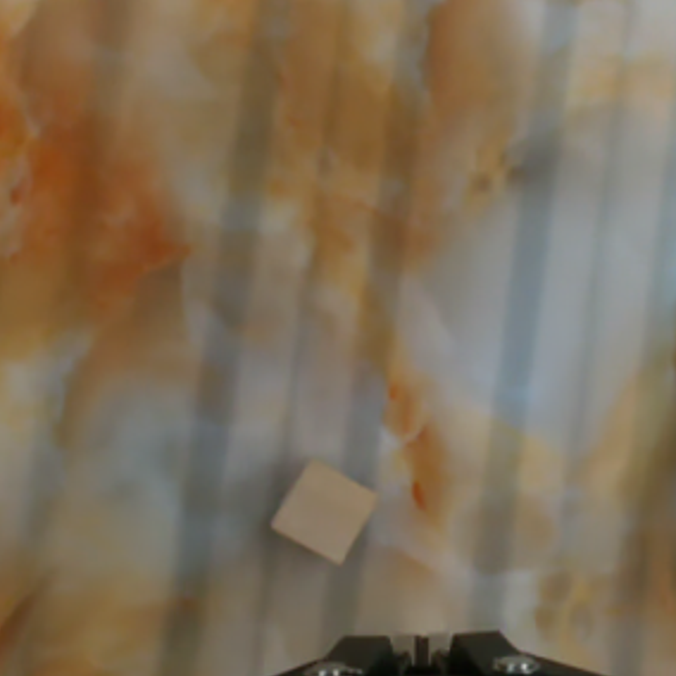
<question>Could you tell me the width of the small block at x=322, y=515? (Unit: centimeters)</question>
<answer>2.0 cm</answer>
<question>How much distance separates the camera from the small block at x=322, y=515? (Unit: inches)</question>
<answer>10.7 in</answer>
